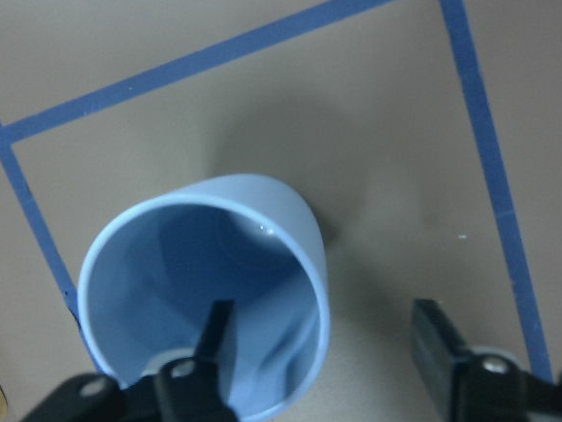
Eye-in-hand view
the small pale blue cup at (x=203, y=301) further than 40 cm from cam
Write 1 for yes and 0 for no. 0
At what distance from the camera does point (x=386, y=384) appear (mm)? 247 mm.
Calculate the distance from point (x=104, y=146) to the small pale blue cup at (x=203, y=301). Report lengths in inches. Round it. 4 in.
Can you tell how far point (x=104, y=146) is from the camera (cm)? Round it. 23 cm.
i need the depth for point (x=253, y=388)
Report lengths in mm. 153 mm.
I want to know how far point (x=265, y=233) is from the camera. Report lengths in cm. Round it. 23 cm.
